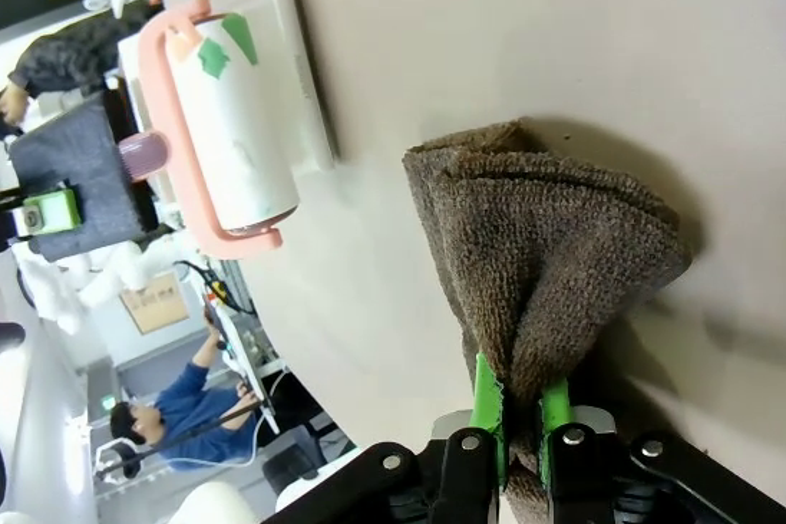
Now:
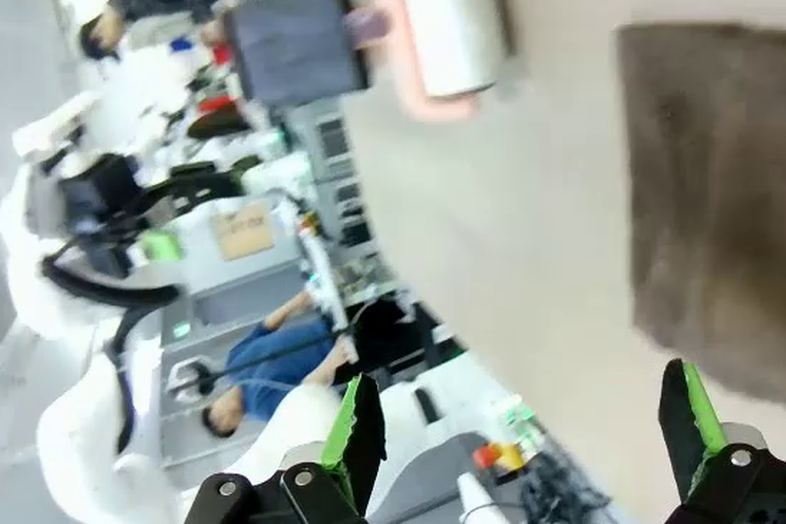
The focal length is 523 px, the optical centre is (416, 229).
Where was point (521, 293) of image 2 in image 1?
[390, 409]
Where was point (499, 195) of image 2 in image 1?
[353, 309]
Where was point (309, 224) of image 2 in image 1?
[215, 296]
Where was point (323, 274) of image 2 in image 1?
[235, 344]
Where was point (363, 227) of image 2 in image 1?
hidden
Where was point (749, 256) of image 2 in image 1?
hidden
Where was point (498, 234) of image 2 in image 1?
[359, 347]
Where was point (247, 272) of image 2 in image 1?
[167, 340]
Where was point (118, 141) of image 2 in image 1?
hidden
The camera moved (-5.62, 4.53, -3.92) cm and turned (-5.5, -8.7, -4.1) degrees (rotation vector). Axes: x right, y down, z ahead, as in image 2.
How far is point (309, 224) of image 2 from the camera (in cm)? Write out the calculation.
In image 1: (215, 296)
Lens distortion: too large to triangulate
Depth ≈ 223.6 cm
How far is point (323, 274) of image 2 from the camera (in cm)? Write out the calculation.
In image 1: (235, 344)
Lens distortion: too large to triangulate
Depth ≈ 228.8 cm
